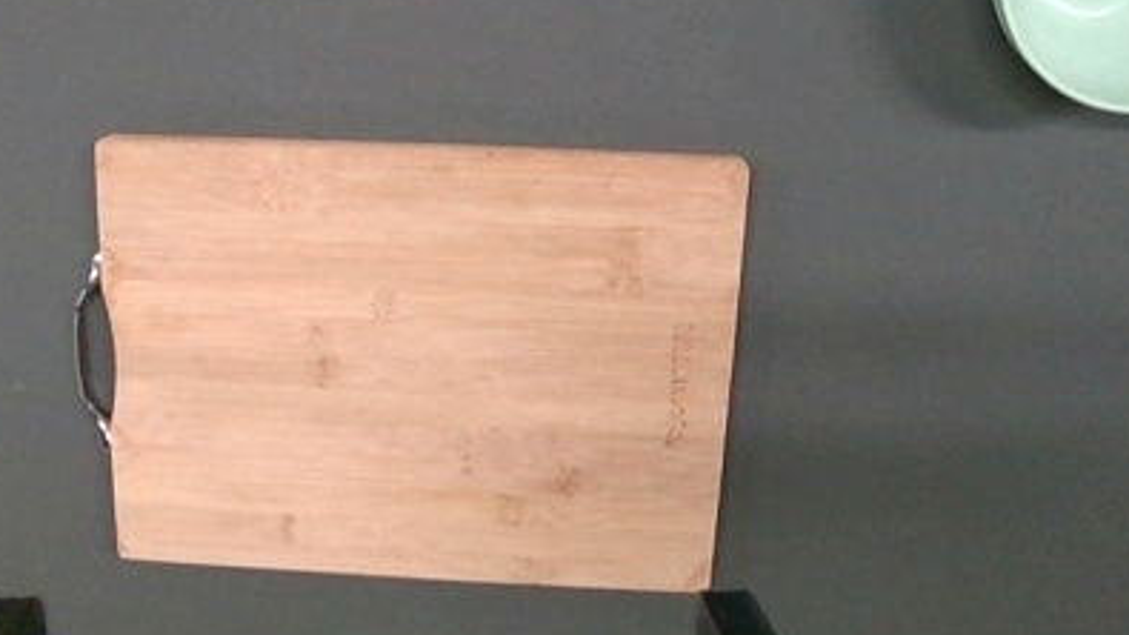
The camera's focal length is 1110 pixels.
The real width of the cutting board is roughly 32 cm.
The photo places the cutting board at a depth of 58 cm.
